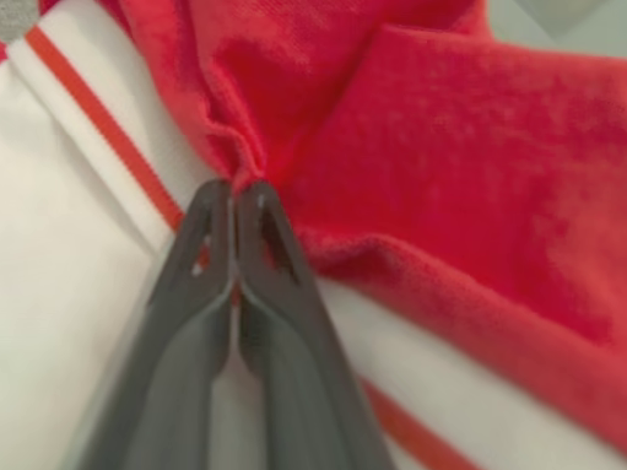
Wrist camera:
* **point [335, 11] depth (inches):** 4.3
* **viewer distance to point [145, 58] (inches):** 4.0
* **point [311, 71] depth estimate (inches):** 4.3
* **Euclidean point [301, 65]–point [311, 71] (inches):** 0.1
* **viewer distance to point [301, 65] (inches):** 4.2
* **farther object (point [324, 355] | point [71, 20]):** point [71, 20]
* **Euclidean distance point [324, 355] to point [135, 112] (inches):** 2.2
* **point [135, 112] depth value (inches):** 4.1
